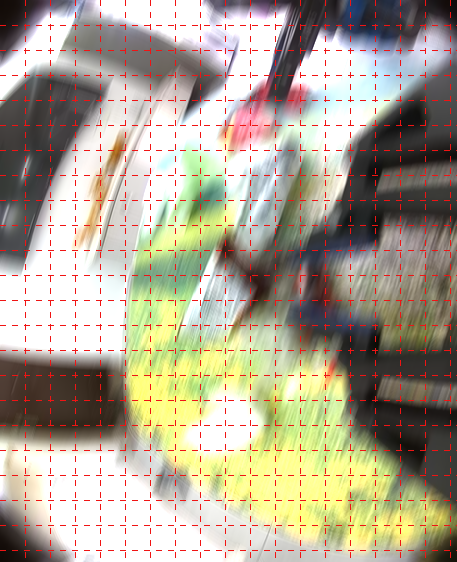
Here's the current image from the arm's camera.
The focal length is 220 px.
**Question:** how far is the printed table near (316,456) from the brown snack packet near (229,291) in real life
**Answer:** 13.0 cm.

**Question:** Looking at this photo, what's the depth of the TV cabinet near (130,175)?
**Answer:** 102.7 cm.

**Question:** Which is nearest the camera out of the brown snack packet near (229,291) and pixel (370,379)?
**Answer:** Pixel (370,379).

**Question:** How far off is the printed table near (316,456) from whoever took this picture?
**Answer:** 10.5 cm.

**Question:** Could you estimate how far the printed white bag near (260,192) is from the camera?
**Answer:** 13.3 cm.

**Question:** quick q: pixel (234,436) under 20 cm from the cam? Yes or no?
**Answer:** Yes.

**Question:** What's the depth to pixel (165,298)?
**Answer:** 24.8 cm.

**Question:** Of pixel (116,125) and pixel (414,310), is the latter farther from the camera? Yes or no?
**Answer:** No.

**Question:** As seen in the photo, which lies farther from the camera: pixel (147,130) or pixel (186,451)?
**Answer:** Pixel (147,130).

